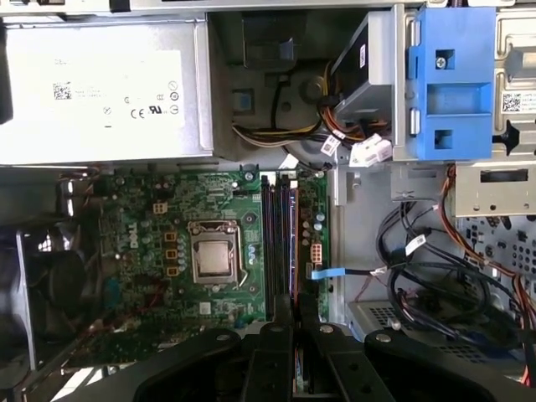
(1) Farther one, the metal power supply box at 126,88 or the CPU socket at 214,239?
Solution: CPU socket
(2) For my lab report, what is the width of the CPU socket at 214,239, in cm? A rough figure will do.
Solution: 5
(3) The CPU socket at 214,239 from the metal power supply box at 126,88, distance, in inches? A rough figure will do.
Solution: 7
